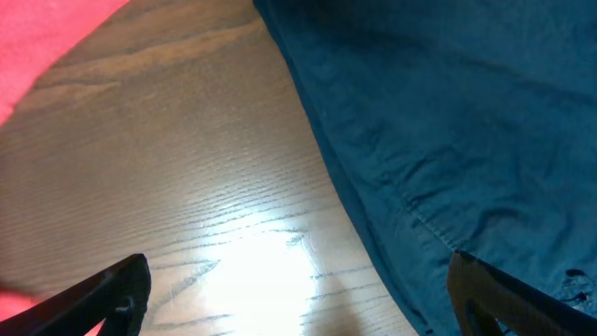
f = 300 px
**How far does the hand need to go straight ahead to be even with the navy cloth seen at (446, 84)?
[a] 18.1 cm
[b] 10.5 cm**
[a] 18.1 cm

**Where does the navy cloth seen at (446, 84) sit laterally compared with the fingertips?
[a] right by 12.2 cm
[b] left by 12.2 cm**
[a] right by 12.2 cm

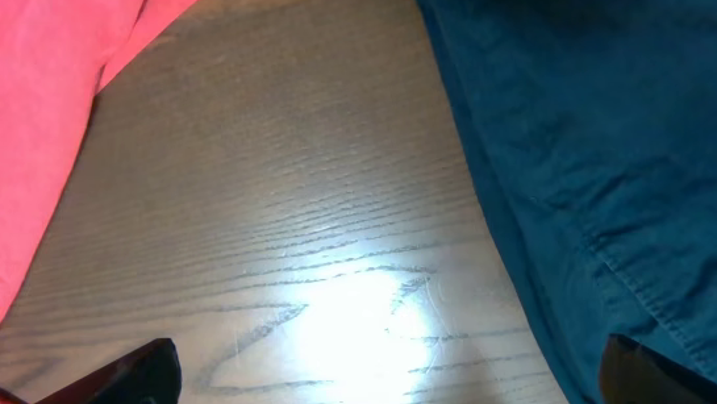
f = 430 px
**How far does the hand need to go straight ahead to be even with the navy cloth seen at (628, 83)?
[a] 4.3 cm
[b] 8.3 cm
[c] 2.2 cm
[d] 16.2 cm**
[d] 16.2 cm

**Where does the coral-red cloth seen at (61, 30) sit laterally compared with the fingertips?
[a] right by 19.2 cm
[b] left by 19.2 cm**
[b] left by 19.2 cm

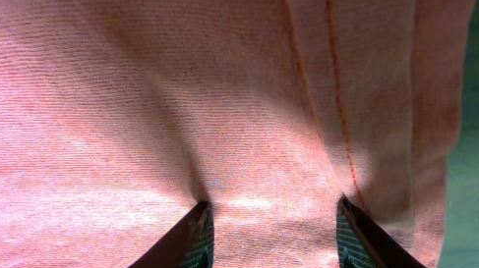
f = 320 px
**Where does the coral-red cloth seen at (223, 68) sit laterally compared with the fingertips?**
Left by 1.0 cm.

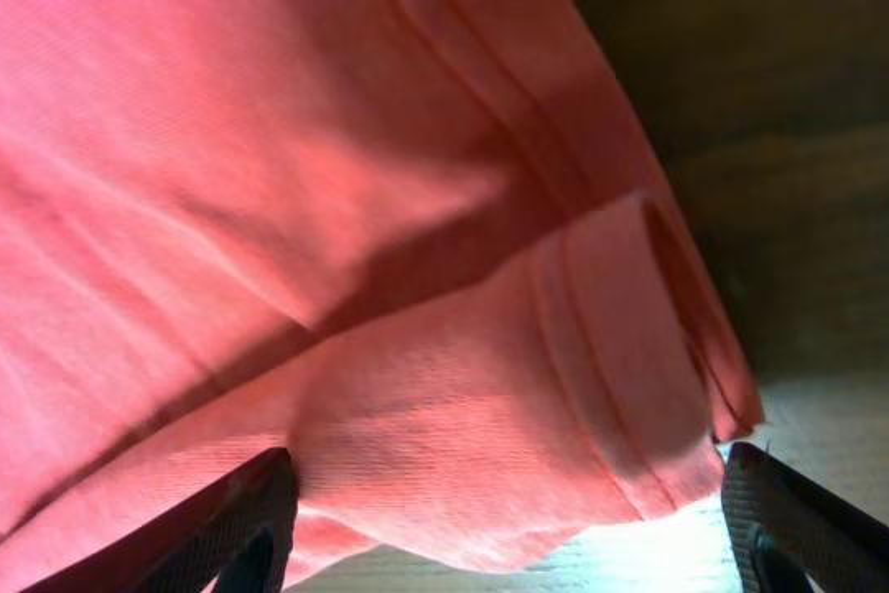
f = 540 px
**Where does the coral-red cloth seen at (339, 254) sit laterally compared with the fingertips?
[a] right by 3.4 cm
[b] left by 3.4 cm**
[b] left by 3.4 cm

